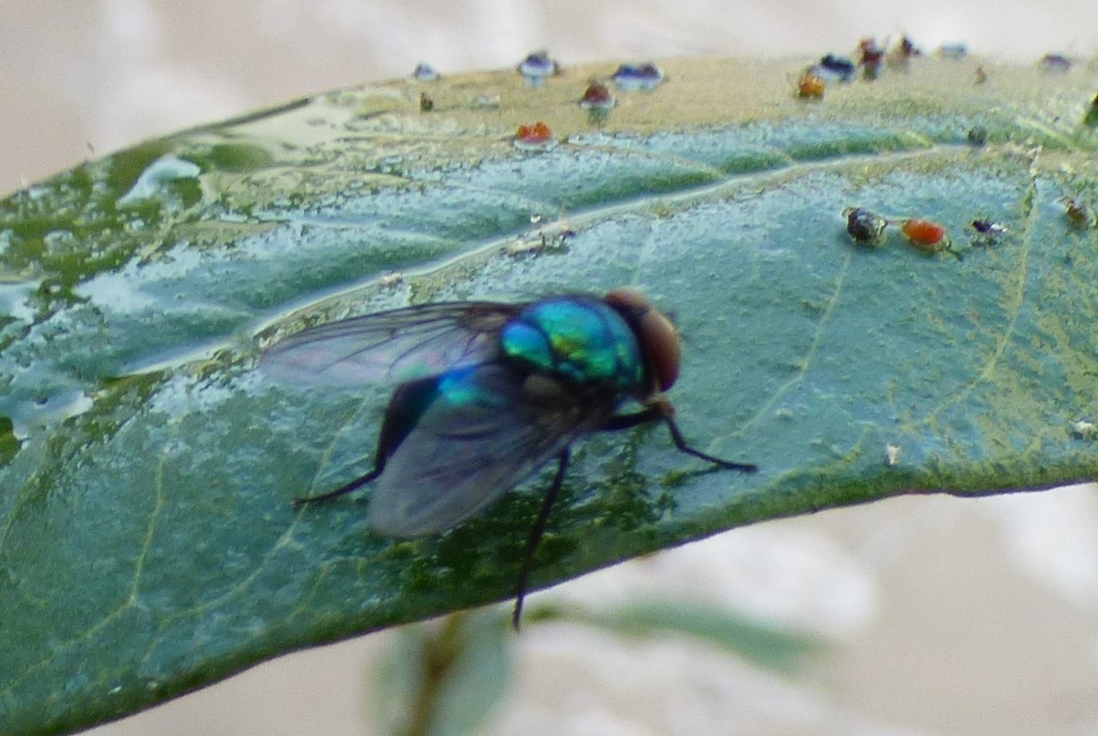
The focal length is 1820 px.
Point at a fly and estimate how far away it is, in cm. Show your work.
Position in the image: (489, 398)
Opposite edges: (269, 371), (678, 371)
Size in the image = 678 - 269 = 409 px
Physical size ≈ 1.0 cm
Distance = focal length · physical size / size in the image = 1820 · 1.0 / 409 = 4.4 cm
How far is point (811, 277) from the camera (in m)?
0.049
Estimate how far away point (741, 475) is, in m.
0.043
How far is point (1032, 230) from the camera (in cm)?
5.0
